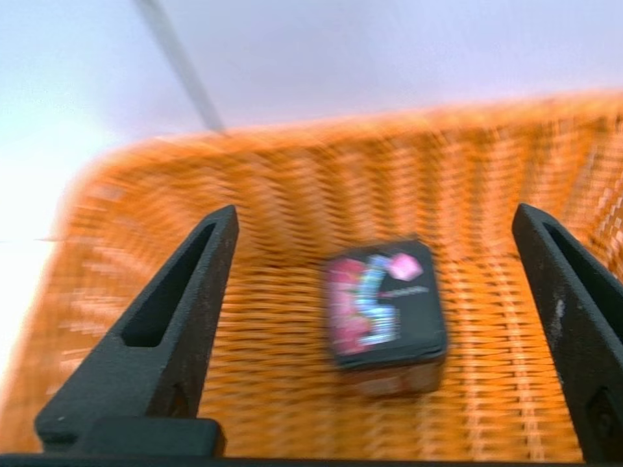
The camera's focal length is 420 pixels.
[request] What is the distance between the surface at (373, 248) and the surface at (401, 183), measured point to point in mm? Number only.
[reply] 68
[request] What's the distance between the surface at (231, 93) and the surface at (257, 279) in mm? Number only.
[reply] 109
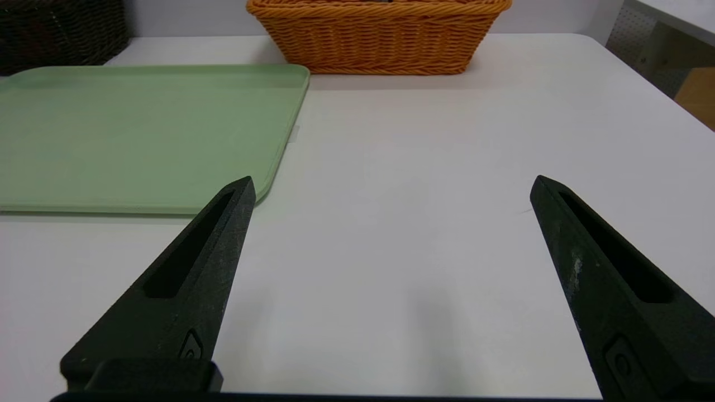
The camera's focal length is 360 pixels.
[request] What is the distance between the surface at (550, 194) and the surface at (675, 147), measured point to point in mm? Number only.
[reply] 317
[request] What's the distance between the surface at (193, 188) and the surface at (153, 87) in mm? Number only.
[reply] 227
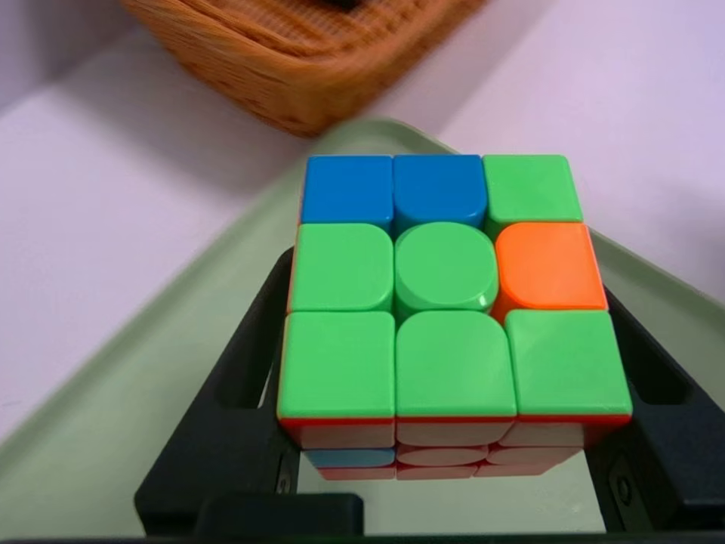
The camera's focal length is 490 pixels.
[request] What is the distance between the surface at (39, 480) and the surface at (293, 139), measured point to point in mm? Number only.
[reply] 201
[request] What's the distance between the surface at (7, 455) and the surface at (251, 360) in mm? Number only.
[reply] 168
